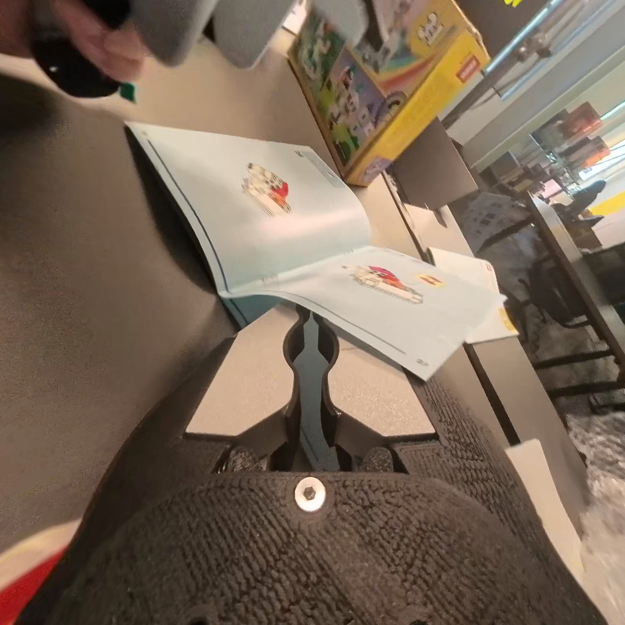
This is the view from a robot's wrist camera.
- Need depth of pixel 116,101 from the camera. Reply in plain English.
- Along the camera's viewing axis, pixel 116,101 is 0.5 feet out.
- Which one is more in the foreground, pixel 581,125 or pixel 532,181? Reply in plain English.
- Comparing how far pixel 581,125 and pixel 532,181 are from the camera, the nearer is pixel 581,125.
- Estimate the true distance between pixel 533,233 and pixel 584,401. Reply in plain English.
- distance from pixel 533,233 to pixel 584,401 is roughly 11.2 feet
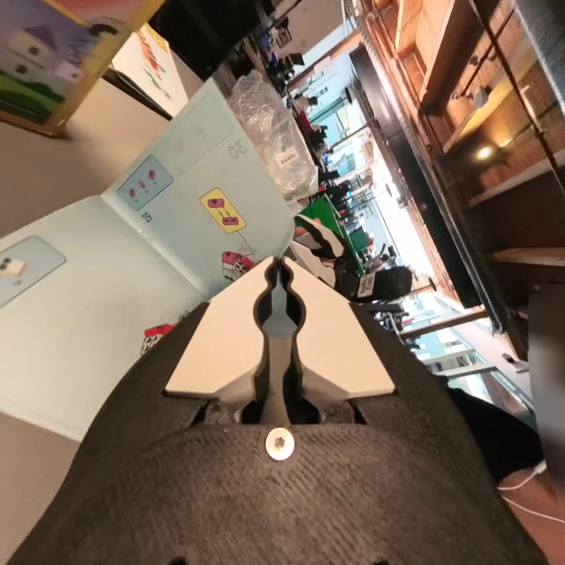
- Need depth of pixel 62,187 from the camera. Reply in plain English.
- Along the camera's viewing axis, pixel 62,187 is 0.5 feet out.
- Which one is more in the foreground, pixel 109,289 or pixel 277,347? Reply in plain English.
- Comparing how far pixel 109,289 and pixel 277,347 are from the camera, the nearer is pixel 109,289.
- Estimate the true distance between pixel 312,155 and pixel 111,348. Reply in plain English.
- distance from pixel 312,155 to pixel 111,348 is roughly 16.5 feet
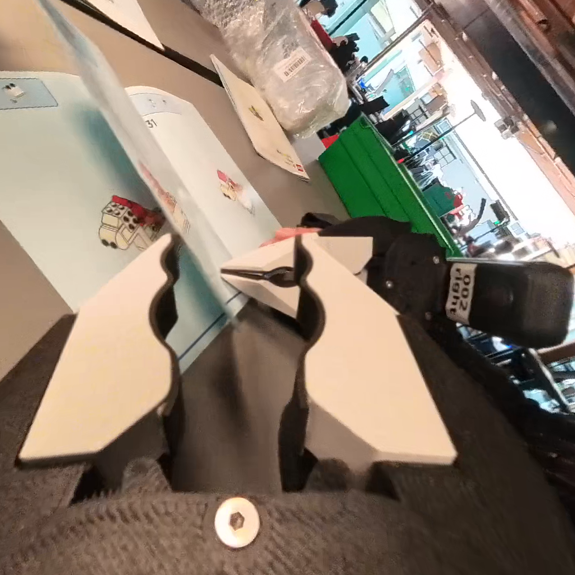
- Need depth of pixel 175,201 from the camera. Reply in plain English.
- Along the camera's viewing axis, pixel 175,201 is 0.7 feet out.
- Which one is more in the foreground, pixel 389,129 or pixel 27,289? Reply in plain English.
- Comparing how far pixel 389,129 and pixel 27,289 are from the camera, the nearer is pixel 27,289.
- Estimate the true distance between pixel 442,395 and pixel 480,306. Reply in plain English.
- distance from pixel 442,395 to pixel 480,306 is roughly 0.6 feet
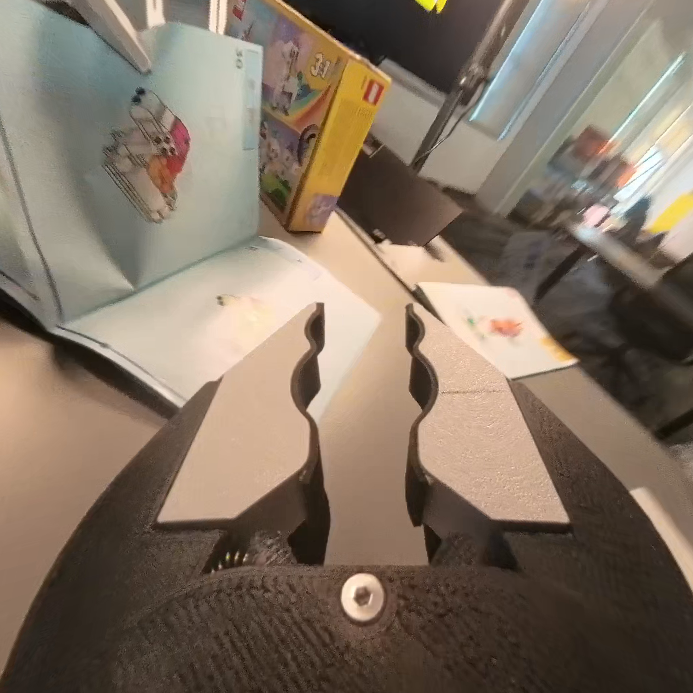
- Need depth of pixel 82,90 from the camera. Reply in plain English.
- Along the camera's viewing axis, pixel 82,90 is 0.5 feet out.
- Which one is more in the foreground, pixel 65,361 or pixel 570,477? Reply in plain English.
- Comparing how far pixel 65,361 and pixel 570,477 are from the camera, the nearer is pixel 570,477.
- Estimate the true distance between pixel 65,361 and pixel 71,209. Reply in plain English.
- distance from pixel 65,361 to pixel 71,209 is roughly 0.2 feet
